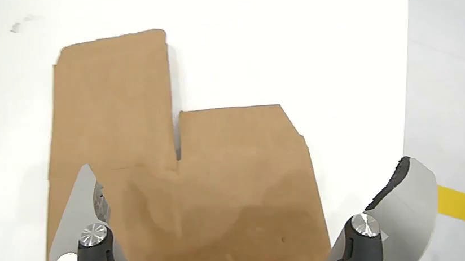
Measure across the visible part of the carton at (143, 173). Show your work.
True size ≈ 16.9 cm
Edge pixels: (48, 169), (316, 182)
Size in pixels = √((316 - 48)² + (182 - 169)²) = 268 px
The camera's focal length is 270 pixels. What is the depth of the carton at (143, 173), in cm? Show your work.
Depth = focal length × true size / size in pixels = 270 × 16.9 / 268 = 17.0 cm
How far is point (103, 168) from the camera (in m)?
0.172
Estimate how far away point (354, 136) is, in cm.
19.1
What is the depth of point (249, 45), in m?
0.210
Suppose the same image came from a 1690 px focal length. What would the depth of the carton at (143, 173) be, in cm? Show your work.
Depth = focal length × true size / size in pixels = 1690 × 16.9 / 268 = 106.6 cm
